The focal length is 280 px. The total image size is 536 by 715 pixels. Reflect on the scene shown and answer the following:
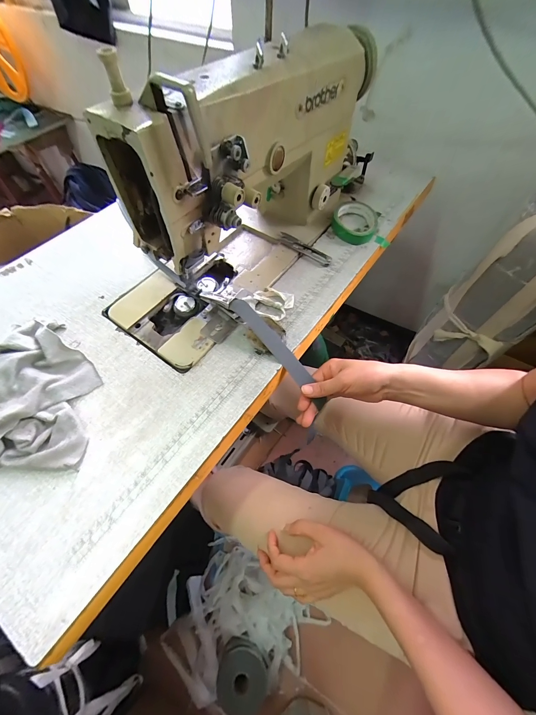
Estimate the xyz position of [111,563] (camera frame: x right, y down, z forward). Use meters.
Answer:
(-0.158, 0.208, 0.281)

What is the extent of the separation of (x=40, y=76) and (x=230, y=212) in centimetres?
146.9

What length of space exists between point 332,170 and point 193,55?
631 mm

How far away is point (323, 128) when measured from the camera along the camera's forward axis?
16.72 inches

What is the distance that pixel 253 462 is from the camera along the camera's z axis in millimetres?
992

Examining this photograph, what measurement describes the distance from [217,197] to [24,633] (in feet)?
1.549

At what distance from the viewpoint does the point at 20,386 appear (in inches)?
13.91

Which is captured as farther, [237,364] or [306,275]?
[306,275]

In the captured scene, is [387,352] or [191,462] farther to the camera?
[387,352]

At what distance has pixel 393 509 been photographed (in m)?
0.442

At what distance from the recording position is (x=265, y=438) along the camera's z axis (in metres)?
1.024

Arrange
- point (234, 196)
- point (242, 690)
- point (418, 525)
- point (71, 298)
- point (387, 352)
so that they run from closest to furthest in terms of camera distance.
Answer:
point (234, 196) → point (418, 525) → point (71, 298) → point (242, 690) → point (387, 352)

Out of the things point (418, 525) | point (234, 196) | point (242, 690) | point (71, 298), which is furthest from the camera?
point (242, 690)

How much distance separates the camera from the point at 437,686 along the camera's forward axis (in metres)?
0.275

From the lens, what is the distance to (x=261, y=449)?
1010mm

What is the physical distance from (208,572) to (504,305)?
106.6 centimetres

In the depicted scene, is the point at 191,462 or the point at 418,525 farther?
the point at 418,525

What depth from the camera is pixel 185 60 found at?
31.17 inches

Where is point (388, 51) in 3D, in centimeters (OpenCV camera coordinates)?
(24.2, -61.4, 55.8)

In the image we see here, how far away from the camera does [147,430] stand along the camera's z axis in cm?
34.9

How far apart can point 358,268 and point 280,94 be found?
0.877 ft

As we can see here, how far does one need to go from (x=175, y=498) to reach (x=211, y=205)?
34.4cm

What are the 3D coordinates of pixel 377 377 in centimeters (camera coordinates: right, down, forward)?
(14.8, 2.8, 37.6)
